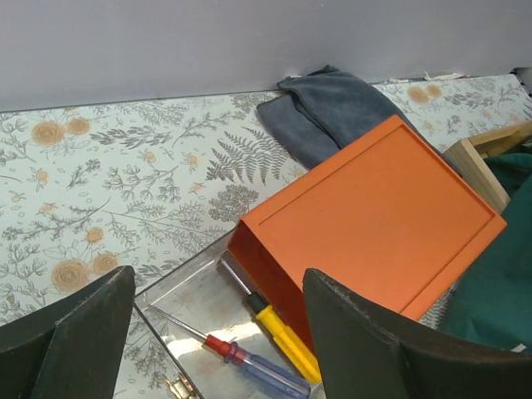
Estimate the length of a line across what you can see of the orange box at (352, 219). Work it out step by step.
Real size ≈ 15.8 cm
Opposite edges: (312, 170), (426, 310)
Apparent size = √((426 − 312)² + (310 − 170)²) = 181 px
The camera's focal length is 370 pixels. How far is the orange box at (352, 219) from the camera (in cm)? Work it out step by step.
Depth = focal length × real size / apparent size = 370 × 15.8 / 181 = 32.3 cm
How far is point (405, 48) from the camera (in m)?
0.613
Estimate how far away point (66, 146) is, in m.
0.486
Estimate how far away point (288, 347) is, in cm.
32.9
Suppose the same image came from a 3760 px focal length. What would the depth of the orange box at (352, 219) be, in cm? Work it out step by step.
Depth = focal length × real size / apparent size = 3760 × 15.8 / 181 = 328.2 cm
